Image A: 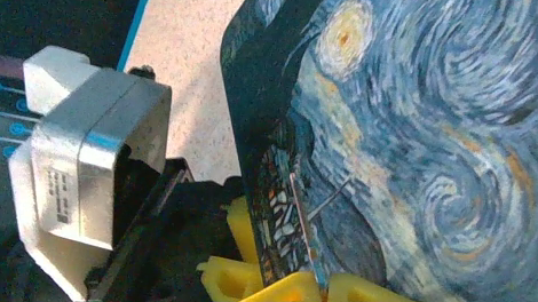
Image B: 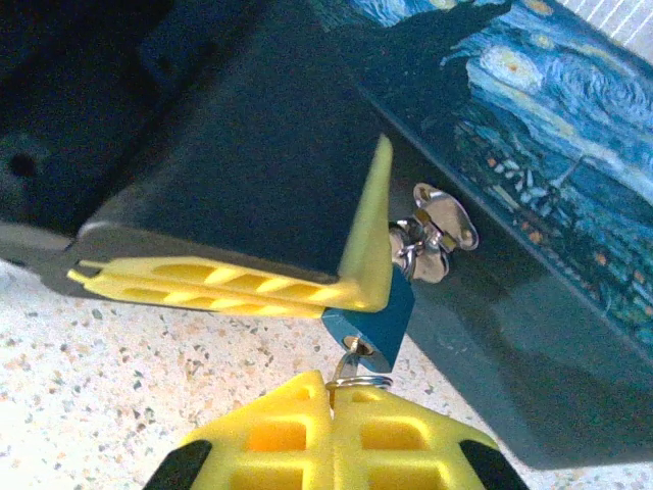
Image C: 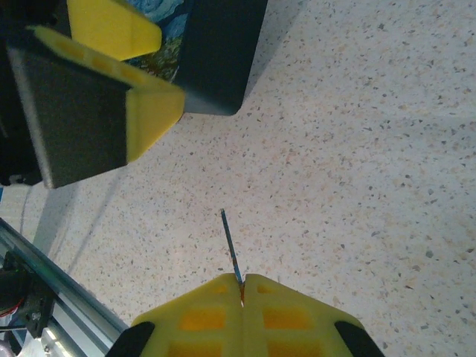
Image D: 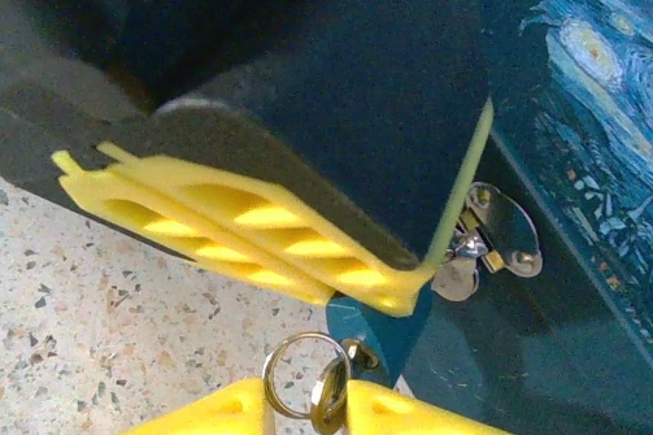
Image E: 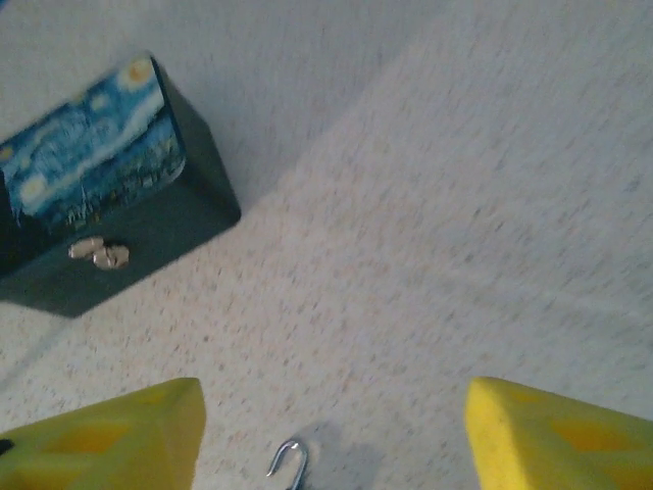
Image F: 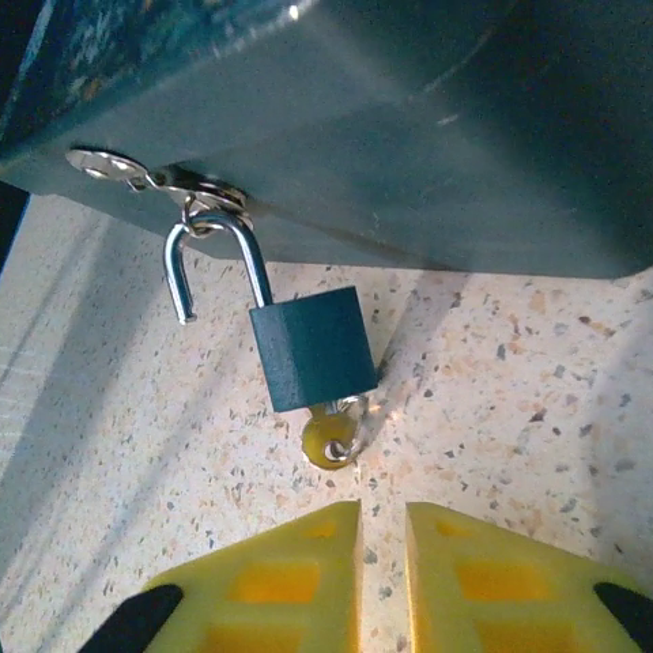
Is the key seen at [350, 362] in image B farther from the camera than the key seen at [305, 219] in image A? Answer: No
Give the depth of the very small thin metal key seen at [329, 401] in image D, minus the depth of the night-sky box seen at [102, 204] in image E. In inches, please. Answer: -6 in
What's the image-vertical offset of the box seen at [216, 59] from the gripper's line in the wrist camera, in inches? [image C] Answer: Up 2 in
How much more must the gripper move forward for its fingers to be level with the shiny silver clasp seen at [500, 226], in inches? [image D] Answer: About 1 in
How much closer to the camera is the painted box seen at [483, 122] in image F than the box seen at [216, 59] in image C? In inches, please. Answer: 6 in
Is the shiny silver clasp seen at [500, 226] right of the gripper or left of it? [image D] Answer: Right
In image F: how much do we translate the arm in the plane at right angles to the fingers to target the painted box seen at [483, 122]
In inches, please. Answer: Right 0 in, then up 3 in
